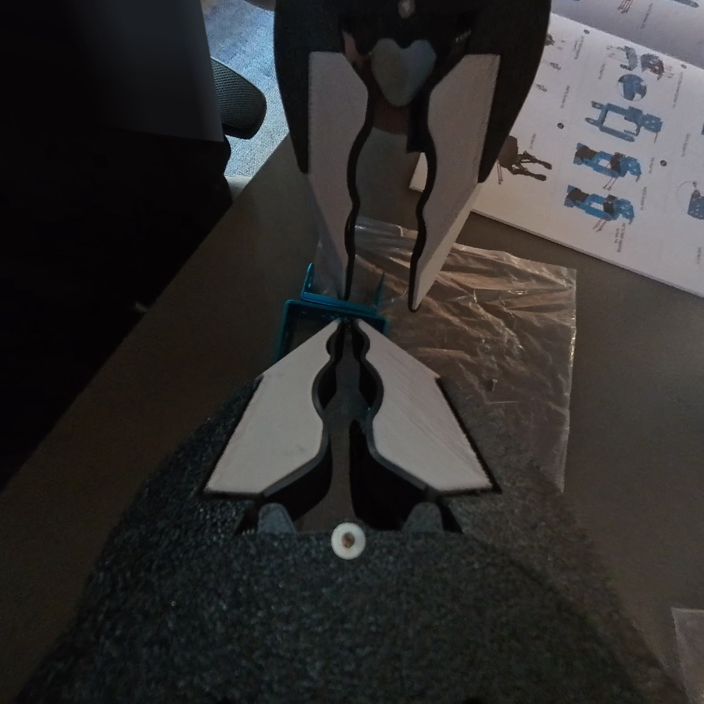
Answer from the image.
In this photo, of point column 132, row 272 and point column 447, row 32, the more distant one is point column 132, row 272.
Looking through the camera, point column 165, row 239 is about 19.0 cm away.
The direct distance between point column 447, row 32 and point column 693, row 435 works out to 26.1 cm.
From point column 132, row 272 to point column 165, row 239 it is 2.9 cm.
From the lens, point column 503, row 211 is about 21.1 cm away.
